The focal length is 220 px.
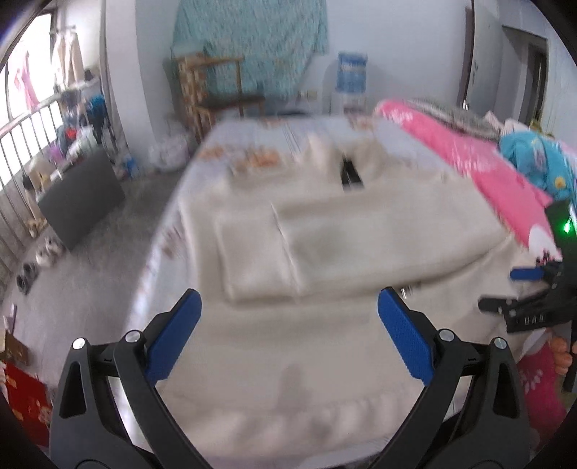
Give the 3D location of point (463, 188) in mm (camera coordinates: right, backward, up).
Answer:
(325, -317, 79)

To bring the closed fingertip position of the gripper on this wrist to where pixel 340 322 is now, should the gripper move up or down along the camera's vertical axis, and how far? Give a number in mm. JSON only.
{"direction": "down", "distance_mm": 45}

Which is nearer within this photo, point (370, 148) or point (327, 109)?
point (370, 148)

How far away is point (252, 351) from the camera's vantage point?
0.545ft

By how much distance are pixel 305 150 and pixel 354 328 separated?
0.946 feet

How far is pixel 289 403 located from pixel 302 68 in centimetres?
213.2

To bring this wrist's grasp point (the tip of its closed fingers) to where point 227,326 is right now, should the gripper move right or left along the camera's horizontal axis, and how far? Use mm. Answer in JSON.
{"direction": "left", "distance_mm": 52}

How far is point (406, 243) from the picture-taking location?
9.33 inches

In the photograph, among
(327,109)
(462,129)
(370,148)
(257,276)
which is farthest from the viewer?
(327,109)

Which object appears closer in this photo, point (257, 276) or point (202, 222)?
point (257, 276)

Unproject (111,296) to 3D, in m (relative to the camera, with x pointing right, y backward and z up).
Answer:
(-0.763, -0.688, -0.284)

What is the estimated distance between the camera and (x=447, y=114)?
59.2 centimetres

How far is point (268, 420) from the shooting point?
5.05 inches

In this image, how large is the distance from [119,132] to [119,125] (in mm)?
73

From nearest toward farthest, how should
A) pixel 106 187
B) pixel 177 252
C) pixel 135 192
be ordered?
pixel 177 252, pixel 106 187, pixel 135 192

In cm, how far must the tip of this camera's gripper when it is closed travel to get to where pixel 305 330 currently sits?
6.6

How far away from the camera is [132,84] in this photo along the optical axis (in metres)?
1.003

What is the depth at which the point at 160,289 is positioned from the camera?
0.683ft

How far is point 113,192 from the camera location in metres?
1.071

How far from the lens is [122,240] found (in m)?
0.919

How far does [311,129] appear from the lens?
565 millimetres

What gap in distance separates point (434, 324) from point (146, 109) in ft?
5.975

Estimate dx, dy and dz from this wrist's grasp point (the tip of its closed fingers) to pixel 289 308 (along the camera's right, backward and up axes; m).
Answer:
(0.000, -0.051, -0.032)

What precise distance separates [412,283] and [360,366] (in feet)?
0.330

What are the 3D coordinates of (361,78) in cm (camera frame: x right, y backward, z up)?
(61.7, -151.3, 131.3)

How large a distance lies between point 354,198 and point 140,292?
30.0 cm

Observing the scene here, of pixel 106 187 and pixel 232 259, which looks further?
pixel 106 187
